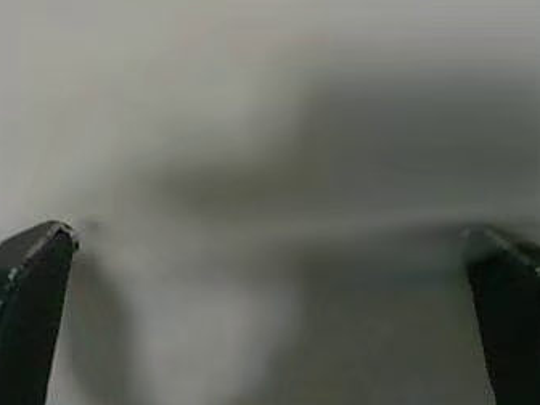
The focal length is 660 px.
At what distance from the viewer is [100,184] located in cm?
11.2

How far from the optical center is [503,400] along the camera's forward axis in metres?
0.11

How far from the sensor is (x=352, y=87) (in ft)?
0.34

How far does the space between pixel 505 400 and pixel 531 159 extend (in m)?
0.04

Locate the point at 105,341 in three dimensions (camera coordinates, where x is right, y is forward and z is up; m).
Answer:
(-0.030, 0.119, -0.025)

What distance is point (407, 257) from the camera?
114mm

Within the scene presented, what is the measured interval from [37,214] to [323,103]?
0.05 meters

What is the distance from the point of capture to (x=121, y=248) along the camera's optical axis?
0.376 feet

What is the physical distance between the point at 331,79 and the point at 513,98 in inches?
1.16

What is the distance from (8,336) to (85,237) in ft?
0.11

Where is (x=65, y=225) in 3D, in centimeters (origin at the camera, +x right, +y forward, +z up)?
(-3.6, 11.2, -0.4)

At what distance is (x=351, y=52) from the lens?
0.337ft

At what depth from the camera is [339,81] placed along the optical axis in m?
0.10

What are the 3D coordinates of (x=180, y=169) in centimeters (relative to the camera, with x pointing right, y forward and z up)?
(-1.6, 11.2, 0.6)

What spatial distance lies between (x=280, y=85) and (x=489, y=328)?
5.4cm

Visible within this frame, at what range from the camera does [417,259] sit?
114 millimetres

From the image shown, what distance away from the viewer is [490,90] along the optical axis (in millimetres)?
107
